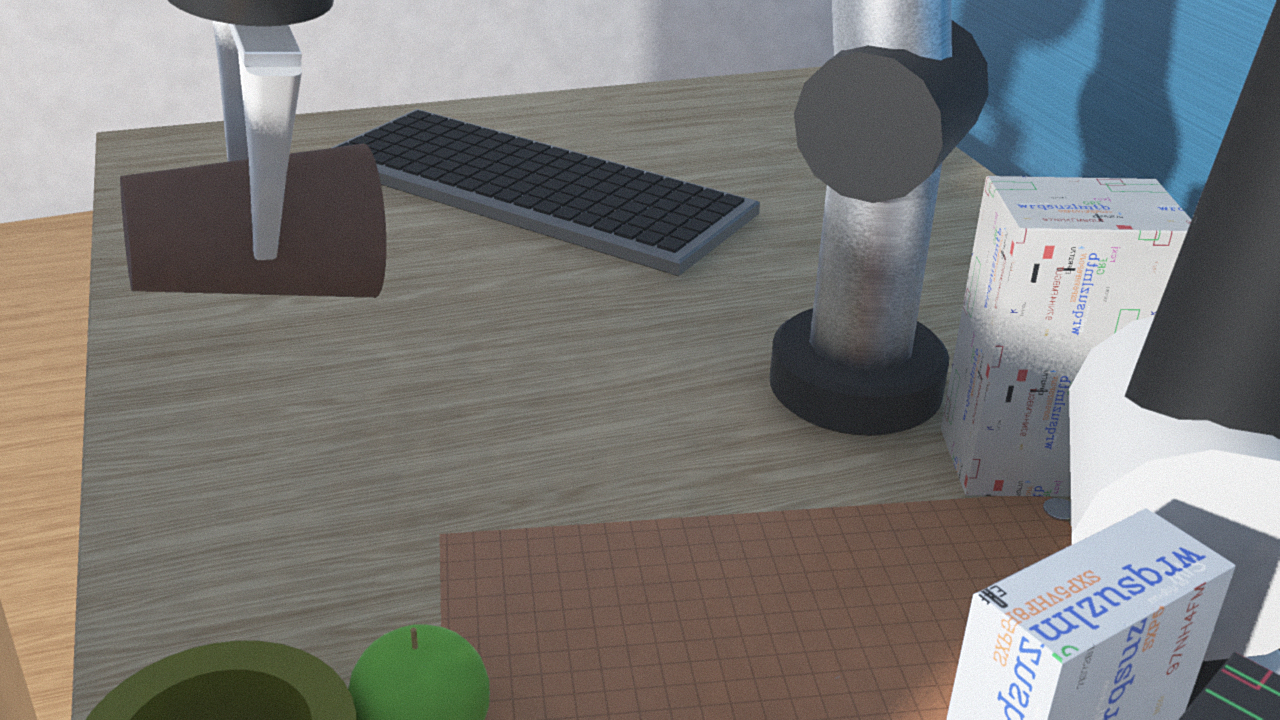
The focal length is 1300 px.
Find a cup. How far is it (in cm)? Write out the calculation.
Position in the image: (215, 228)
Edges: (125, 242), (385, 219)
Apparent span = √((385 − 125)² + (242 − 219)²) = 261 px
Actual span ≈ 11.2 cm
Depth = focal length × actual span ÷ apparent span = 1300 × 11.2 ÷ 261 = 55.8 cm
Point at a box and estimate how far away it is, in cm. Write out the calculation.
Position in the image: (1047, 317)
Edges: (1034, 495), (1092, 178)
Apparent span = √((1092 − 1034)² + (495 − 178)²) = 322 px
Actual span ≈ 18.1 cm
Depth = focal length × actual span ÷ apparent span = 1300 × 18.1 ÷ 322 = 73.1 cm
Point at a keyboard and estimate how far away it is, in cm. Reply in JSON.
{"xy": [555, 190], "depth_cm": 105.1}
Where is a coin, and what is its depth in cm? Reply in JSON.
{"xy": [1058, 509], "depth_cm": 73.3}
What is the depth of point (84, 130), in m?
2.935
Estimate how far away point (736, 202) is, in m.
1.038
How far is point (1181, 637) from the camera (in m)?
0.442
